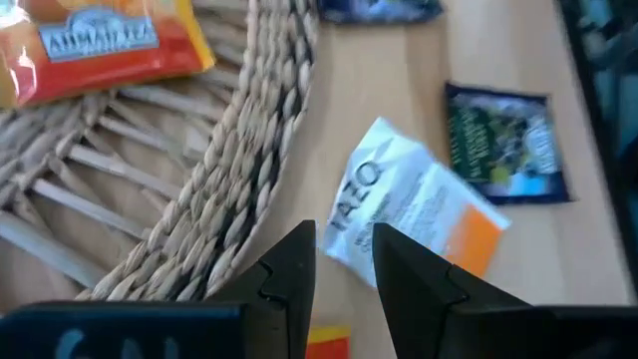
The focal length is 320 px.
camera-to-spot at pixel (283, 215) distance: 0.126m
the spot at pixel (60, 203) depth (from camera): 0.102m
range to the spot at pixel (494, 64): 0.186m
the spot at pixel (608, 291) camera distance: 0.173m
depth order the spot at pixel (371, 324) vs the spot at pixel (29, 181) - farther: the spot at pixel (371, 324)
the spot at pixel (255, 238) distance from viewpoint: 0.120m
